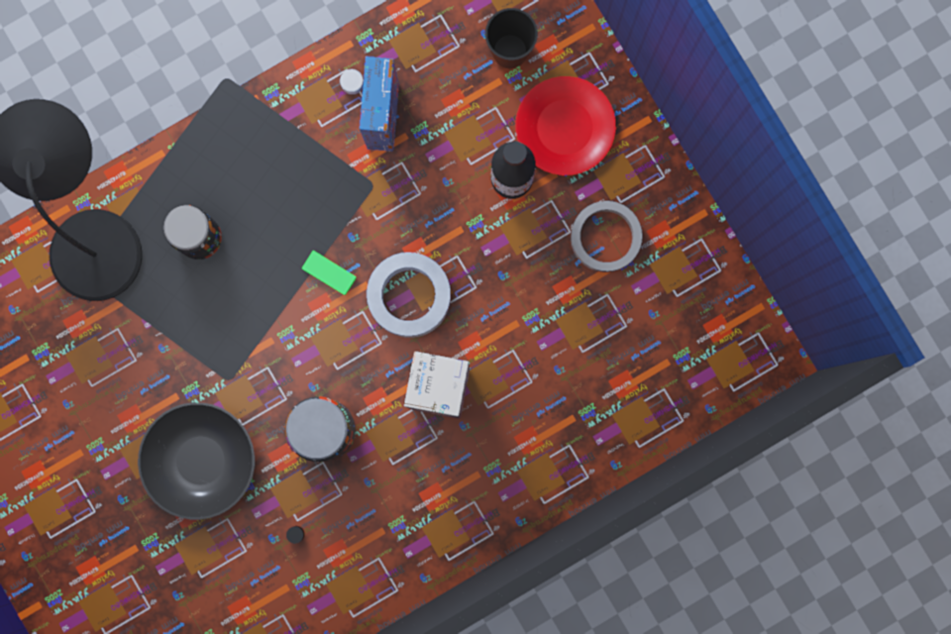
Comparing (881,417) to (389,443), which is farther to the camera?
(881,417)

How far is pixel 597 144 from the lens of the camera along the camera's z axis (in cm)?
259.8

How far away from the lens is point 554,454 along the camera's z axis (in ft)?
8.46

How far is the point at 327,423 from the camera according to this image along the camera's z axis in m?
2.45

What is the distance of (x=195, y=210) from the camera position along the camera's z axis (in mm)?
2481

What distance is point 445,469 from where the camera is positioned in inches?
101.47

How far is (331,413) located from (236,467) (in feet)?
0.66

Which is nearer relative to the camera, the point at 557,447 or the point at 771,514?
the point at 557,447

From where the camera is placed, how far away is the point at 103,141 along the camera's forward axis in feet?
10.91

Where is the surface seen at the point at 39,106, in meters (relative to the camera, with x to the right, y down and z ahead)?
(-0.557, -0.269, 2.335)

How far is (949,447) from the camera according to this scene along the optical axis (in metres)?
3.28

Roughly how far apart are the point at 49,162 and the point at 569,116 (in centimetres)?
74.6

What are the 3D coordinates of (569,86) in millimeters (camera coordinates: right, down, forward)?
(133, -328, 2603)

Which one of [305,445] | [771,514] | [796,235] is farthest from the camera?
[771,514]

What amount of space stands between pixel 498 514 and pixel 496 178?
475 mm

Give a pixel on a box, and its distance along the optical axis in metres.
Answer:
(379,103), 2.447 metres

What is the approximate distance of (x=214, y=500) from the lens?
2559 millimetres

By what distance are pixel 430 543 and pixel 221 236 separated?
525 millimetres
